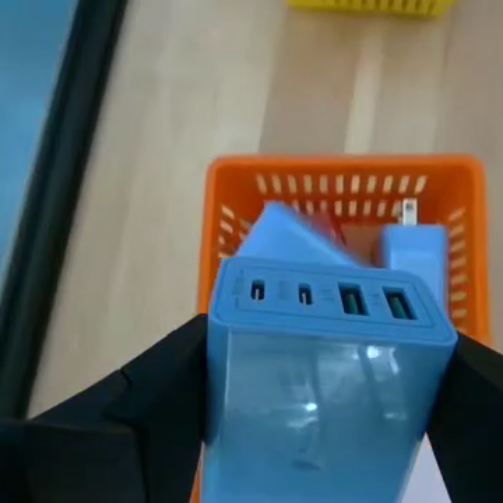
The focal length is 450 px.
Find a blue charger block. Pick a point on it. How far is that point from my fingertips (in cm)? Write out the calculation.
Where the fingertips would meet: at (310, 335), depth: about 11.0 cm
Blue charger block: at (327, 366), depth: about 8.1 cm
Forward = object depth - fingertip depth = 8.1 - 11.0 = -2.9 cm
Right of the fingertips: about 0.1 cm
Down from the fingertips: about 0.1 cm
Straight-line distance = sqrt(forward^2 + right^2 + down^2) = sqrt((-2.9)^2 + 0.1^2 + 0.1^2) = 2.9 cm
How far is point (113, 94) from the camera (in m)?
0.27
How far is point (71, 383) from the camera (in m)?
0.24
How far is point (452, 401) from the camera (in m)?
0.08
